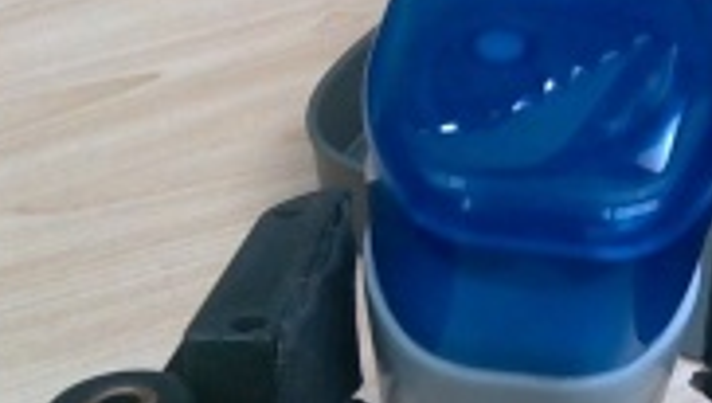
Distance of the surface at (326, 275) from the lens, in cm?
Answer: 8.9
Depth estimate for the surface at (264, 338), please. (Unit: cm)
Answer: 7.5
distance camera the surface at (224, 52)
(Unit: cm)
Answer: 34.4
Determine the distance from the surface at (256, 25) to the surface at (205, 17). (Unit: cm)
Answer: 2.3
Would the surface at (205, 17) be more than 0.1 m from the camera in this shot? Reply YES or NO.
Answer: YES
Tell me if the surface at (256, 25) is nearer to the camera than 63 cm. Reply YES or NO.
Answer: YES
